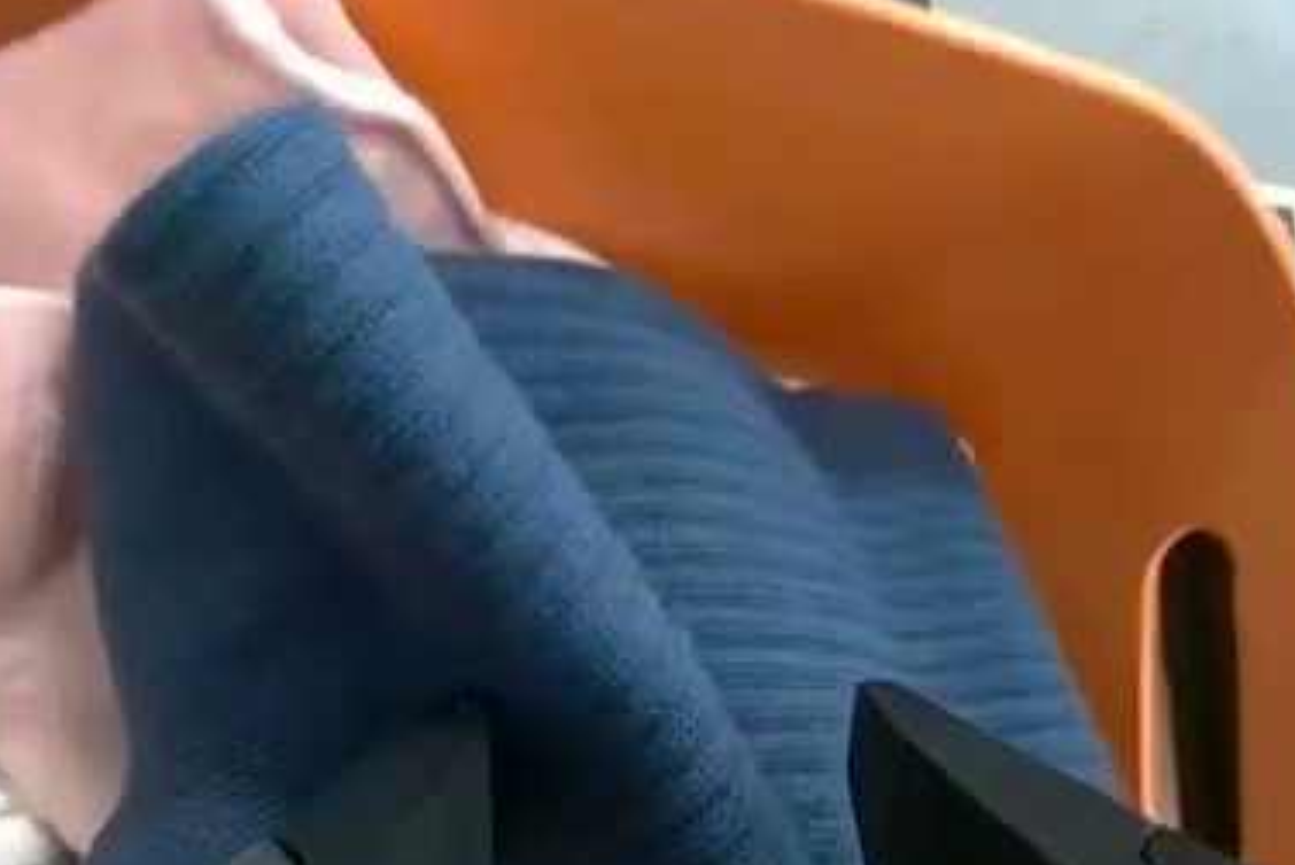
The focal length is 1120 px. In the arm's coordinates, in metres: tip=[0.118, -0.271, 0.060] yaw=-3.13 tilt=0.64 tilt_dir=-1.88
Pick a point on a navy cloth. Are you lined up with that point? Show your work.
Navy cloth: pixel (632, 742)
Going straight down, the gripper lands at: (690, 723)
Gap right in the image ≈ -0.009 m
Gap up in the image ≈ -0.003 m
Image right, in the arm's axes = (cos(yaw), sin(yaw)) = (cos(-3.13), sin(-3.13)) = (-1.000, -0.012)
Image up, in the arm's axes = (-sin(yaw), cos(yaw)) = (0.012, -1.000)
Move = gap right × image right + gap up × image up = -0.009 × (-1.000, -0.012) + (-0.003) × (0.012, -1.000) = (0.009, 0.003) m
Target = tip + move = (0.118, -0.271) + (0.009, 0.003) = (0.127, -0.268) m
Distance to move = √(0.009² + 0.003²) = 0.009 m
Lined up (within 0.02 m)? 0.009 < 0.02, so yes
